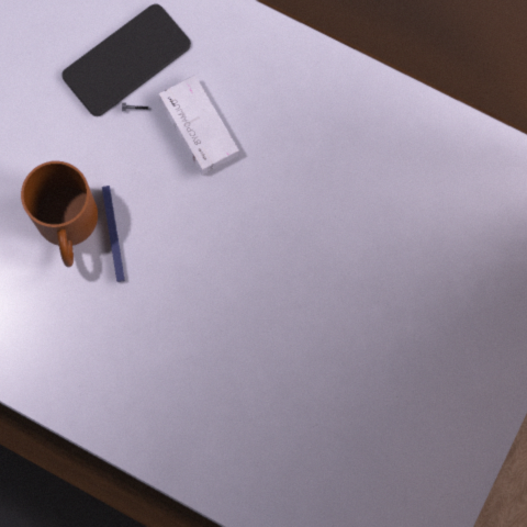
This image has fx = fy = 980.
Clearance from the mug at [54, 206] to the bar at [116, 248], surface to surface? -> 10 mm.
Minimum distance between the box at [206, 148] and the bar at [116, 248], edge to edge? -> 107 mm.
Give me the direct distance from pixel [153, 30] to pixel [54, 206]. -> 261 mm.
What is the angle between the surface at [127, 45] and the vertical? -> 90 degrees.
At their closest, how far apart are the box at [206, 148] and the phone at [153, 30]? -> 29 mm.
